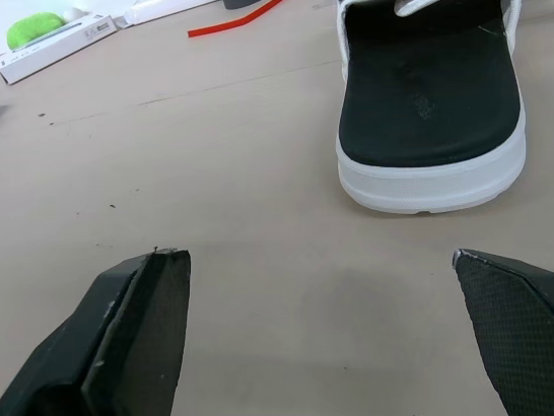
Does the gap between the lens and pixel [201, 94] exceed 20 inches?
No
camera to pixel [326, 211] distance pls
6.9 inches.
How far is pixel [528, 202] from pixel [397, 279]?
It comes to 2.4 inches.
ok so pixel [329, 240] and pixel [397, 279], which one is further away from the camera in this shot
I think pixel [329, 240].
Please estimate how far pixel [78, 31] lies from pixel [326, 211].
~21.2 inches
